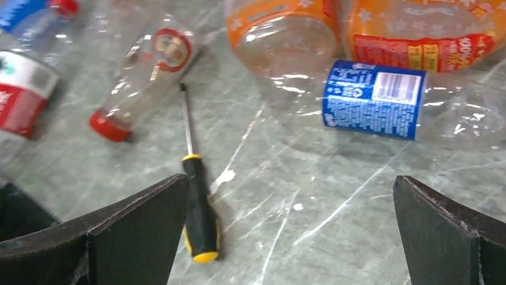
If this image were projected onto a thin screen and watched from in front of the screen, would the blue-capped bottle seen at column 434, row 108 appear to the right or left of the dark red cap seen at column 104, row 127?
right
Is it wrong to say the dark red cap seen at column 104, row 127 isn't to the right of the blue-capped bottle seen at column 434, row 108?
no
